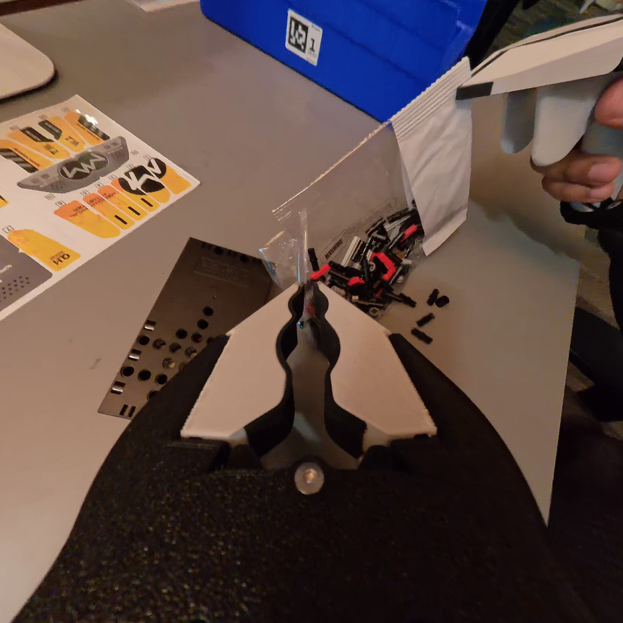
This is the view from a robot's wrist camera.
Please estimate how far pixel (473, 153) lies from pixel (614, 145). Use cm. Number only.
19
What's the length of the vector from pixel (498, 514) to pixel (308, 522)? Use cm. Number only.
4
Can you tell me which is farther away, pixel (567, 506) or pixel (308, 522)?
pixel (567, 506)
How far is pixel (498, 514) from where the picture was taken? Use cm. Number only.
5
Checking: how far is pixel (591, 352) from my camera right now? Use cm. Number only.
31
